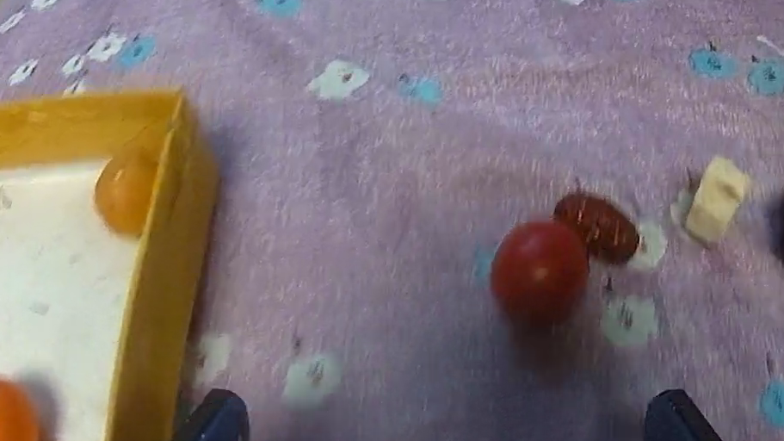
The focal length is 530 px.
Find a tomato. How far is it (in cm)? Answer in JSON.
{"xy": [540, 271], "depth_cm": 14.6}
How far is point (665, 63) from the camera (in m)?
0.22
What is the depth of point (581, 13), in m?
0.24
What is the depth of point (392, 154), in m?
0.19
